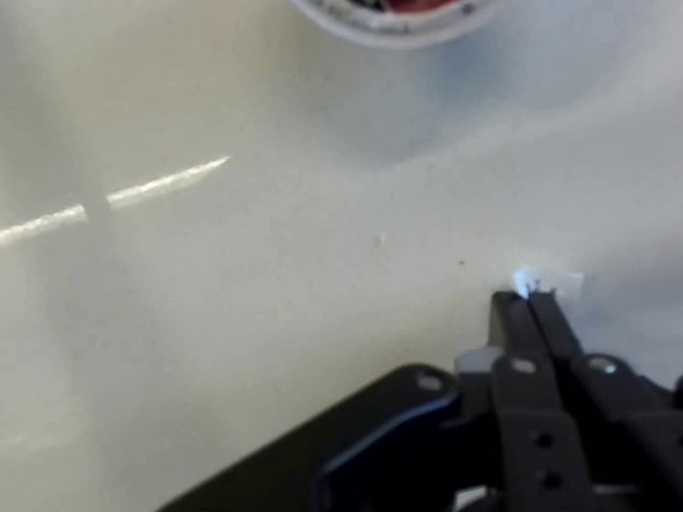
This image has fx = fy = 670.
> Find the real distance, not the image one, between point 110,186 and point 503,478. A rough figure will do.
0.13 m
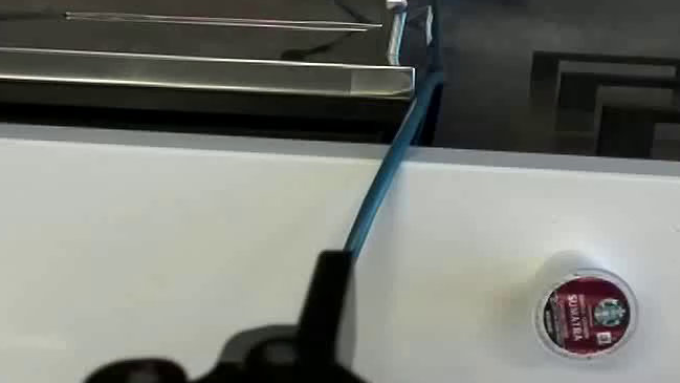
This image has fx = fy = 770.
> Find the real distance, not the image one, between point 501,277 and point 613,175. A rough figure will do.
0.08 m
